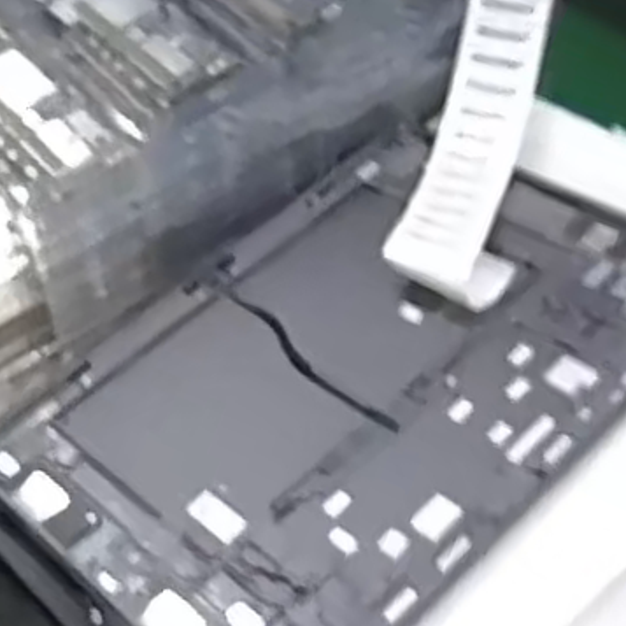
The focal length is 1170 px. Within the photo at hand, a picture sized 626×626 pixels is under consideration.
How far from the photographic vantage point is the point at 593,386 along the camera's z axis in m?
0.425

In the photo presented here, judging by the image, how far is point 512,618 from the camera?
0.366 metres

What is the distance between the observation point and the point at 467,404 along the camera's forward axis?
1.394ft

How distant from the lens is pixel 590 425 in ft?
1.353

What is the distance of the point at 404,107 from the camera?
53.1 cm

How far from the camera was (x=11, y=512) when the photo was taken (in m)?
0.411

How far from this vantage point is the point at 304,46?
1.643ft

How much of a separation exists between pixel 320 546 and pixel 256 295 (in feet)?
0.401

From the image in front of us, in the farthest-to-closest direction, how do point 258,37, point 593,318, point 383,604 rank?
point 258,37 > point 593,318 > point 383,604

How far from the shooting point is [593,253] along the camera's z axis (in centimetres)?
47.3

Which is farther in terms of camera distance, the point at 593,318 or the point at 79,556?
the point at 593,318

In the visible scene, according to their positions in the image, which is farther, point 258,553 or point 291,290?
point 291,290

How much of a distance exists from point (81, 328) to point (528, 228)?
18.7cm

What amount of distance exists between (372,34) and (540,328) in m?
0.148

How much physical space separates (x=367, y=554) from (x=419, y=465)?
40 millimetres

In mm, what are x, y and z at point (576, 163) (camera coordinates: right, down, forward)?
(113, -65, 520)

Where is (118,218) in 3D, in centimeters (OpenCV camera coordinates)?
(-7.8, -3.8, 46.1)

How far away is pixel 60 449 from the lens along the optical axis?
423 millimetres

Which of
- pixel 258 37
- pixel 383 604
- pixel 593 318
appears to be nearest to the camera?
pixel 383 604

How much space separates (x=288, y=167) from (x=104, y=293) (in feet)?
0.328

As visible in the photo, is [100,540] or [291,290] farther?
[291,290]

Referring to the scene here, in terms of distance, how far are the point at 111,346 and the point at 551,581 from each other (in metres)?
0.187

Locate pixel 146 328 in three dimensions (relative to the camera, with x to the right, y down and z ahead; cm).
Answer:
(-6.7, 0.6, 46.3)
